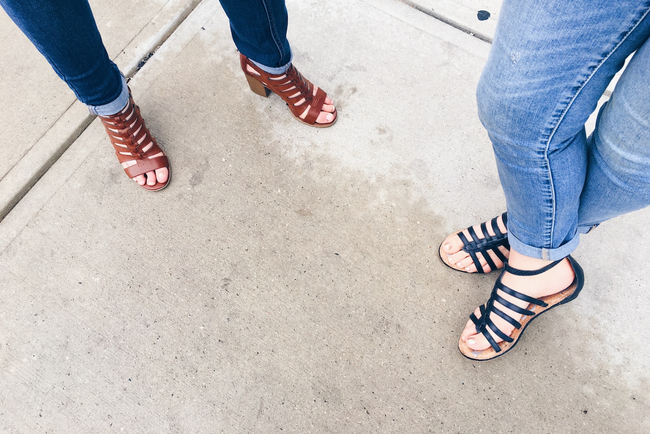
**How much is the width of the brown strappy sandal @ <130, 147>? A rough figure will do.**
8 cm

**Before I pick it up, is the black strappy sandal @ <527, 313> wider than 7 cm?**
Yep

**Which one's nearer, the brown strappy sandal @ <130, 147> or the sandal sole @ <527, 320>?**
The sandal sole

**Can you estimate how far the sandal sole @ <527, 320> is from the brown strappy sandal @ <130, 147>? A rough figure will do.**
80 cm

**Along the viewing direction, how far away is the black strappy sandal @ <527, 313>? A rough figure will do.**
74 cm

